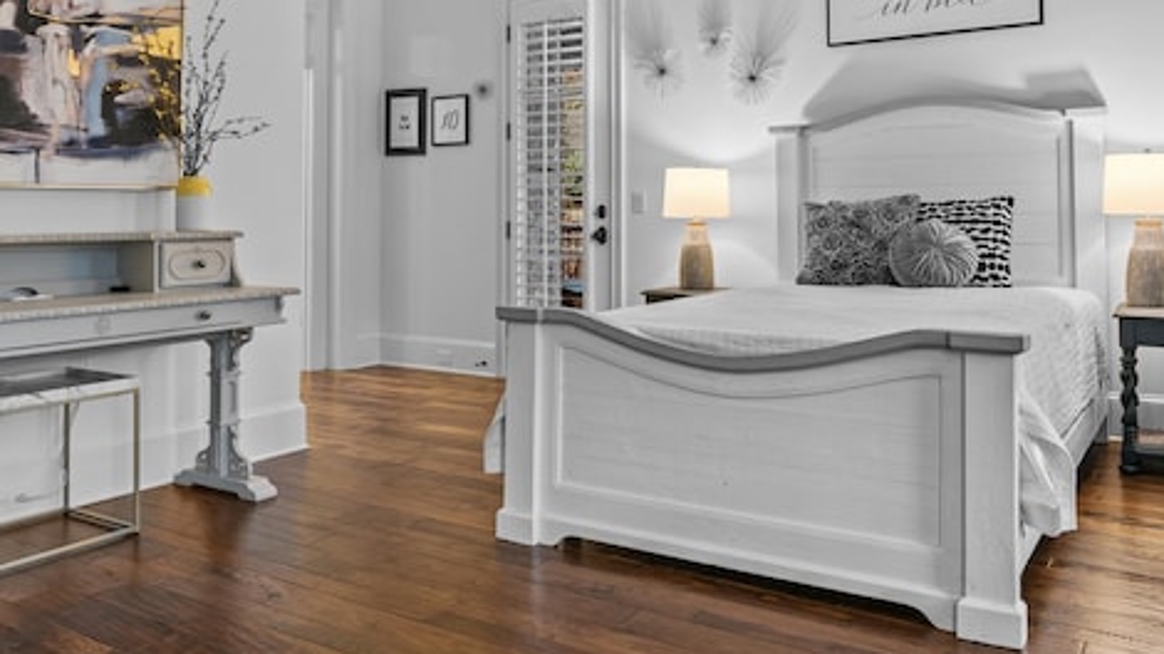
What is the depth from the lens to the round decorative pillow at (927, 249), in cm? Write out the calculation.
Edges: (887, 254), (978, 255)
Actual size parallel to the image plane ~ 35.1 cm
Size in pixels = sqrt((978 - 887)**2 + (255 - 254)**2) = 91 px
Focal length ~ 1010 px
Depth = focal length * actual size / size in pixels = 1010 * 35.1 / 91 = 389.6 cm
